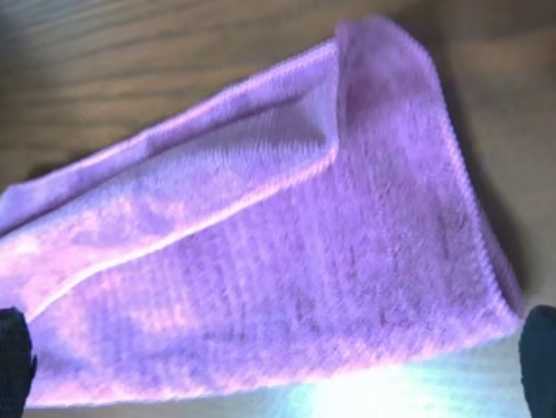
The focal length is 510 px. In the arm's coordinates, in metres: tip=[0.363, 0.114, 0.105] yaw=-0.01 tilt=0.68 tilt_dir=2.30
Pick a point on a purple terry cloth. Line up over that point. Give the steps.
Purple terry cloth: at (257, 251)
Going straight down, the gripper lands at: (407, 271)
Error right in the image ≈ -0.068 m
Error up in the image ≈ 0.003 m
Image right, in the arm's axes = (cos(yaw), sin(yaw)) = (cos(-0.01), sin(-0.01)) = (1.000, -0.010)
Image up, in the arm's axes = (-sin(yaw), cos(yaw)) = (0.010, 1.000)
Move = error right × image right + error up × image up = -0.068 × (1.000, -0.010) + 0.003 × (0.010, 1.000) = (-0.068, 0.004) m
New position = tip + move = (0.363, 0.114) + (-0.068, 0.004) = (0.295, 0.118) m
Length of the move = √((-0.068)² + 0.004²) = 0.068 m
Lined up before the move (within 0.02 m)? 0.068 ≥ 0.02, so no
